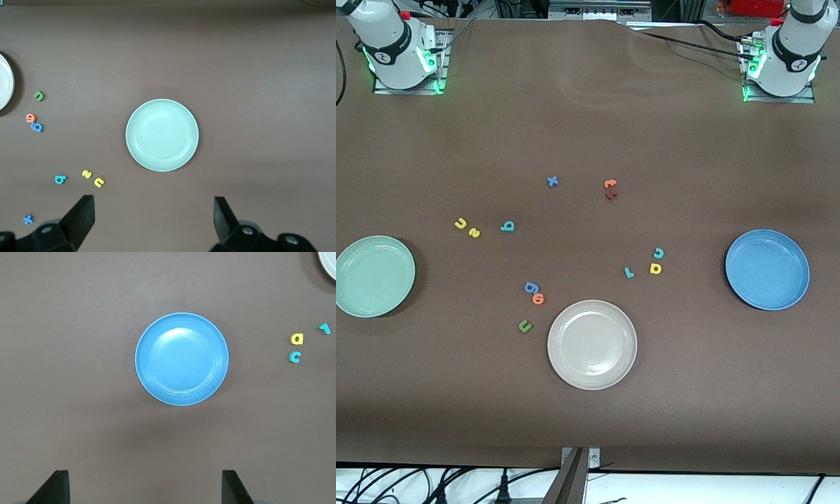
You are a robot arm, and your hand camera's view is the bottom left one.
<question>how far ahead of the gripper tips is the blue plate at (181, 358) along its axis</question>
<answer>roughly 40.9 cm</answer>
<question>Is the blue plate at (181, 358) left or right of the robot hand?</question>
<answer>right</answer>
